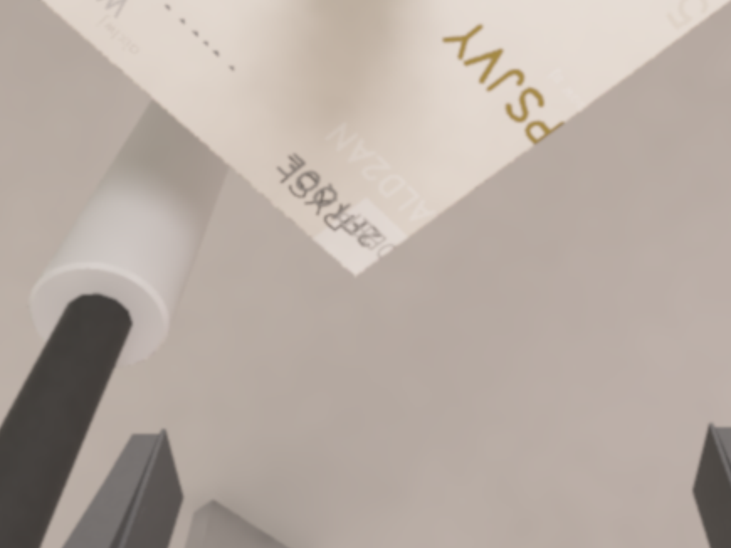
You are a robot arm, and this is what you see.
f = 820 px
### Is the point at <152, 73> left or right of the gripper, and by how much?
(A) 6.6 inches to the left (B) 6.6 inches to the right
(A) 6.6 inches to the left

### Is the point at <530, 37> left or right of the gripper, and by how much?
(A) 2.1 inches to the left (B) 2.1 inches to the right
(B) 2.1 inches to the right

